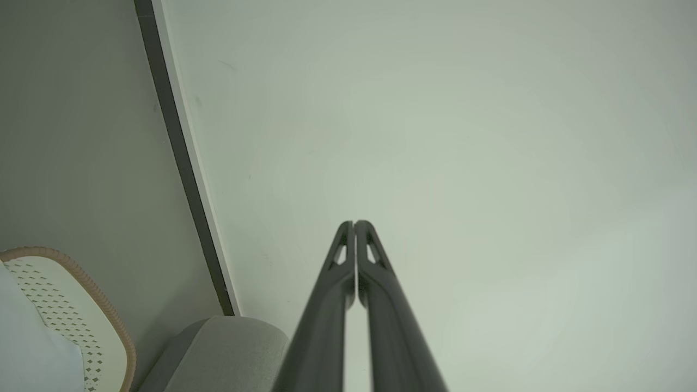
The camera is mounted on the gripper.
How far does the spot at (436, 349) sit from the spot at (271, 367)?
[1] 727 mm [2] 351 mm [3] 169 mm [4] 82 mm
1
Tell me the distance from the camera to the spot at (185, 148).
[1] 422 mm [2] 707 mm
2
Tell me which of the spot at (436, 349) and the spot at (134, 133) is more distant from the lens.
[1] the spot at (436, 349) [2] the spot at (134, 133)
1
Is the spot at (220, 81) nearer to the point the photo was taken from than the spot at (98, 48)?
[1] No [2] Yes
1
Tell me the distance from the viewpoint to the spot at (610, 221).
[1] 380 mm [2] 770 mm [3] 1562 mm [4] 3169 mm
2
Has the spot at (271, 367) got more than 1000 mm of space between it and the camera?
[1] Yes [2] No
2
